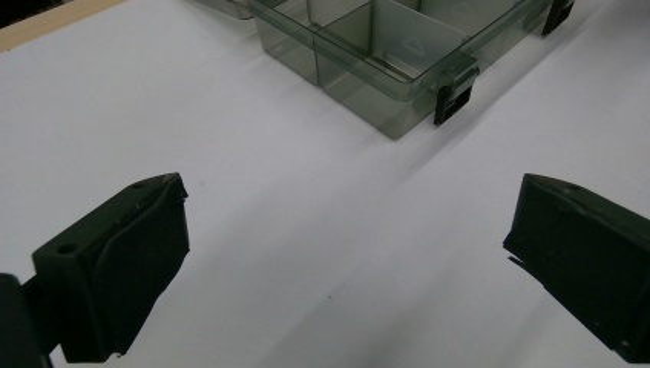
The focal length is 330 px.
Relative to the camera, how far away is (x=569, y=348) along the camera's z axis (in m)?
0.123

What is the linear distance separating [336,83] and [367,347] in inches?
5.45

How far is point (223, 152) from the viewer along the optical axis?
19.0 cm

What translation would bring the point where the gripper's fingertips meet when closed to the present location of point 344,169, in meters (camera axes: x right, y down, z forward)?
(0.000, -0.010, 0.066)

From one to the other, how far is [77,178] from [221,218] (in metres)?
0.092

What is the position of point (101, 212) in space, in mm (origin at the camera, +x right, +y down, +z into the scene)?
(-46, 6, 68)

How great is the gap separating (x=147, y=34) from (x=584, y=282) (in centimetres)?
31.2

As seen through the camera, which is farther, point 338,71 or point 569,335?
point 338,71

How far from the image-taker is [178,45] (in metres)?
0.253

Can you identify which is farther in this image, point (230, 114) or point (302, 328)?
point (230, 114)

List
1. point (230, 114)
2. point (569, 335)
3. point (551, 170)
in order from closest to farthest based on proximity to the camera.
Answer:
point (569, 335) < point (551, 170) < point (230, 114)

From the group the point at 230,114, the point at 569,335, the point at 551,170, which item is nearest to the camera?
the point at 569,335

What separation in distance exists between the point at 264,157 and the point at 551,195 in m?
0.144

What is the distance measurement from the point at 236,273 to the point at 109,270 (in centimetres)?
9.1

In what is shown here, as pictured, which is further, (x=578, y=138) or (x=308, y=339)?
(x=578, y=138)

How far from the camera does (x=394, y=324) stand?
0.435 feet

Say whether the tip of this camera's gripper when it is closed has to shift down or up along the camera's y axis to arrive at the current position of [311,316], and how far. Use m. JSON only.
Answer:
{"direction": "down", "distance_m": 0.052}

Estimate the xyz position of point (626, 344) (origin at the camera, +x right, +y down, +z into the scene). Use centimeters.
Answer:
(5.3, 2.8, 5.9)

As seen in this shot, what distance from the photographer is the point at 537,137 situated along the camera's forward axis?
0.181 m

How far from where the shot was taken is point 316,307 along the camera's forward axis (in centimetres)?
13.8

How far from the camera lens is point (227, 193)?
17.3 centimetres

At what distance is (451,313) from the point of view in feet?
0.437

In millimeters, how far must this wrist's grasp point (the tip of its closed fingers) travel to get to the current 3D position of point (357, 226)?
50

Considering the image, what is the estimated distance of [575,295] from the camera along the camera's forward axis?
0.066 metres

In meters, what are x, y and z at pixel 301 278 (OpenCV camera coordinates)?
(-0.010, 0.041, 0.146)

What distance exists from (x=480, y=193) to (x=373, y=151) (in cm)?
5.8

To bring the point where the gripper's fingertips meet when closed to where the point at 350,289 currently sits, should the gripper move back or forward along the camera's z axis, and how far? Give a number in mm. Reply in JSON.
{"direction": "forward", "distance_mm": 30}
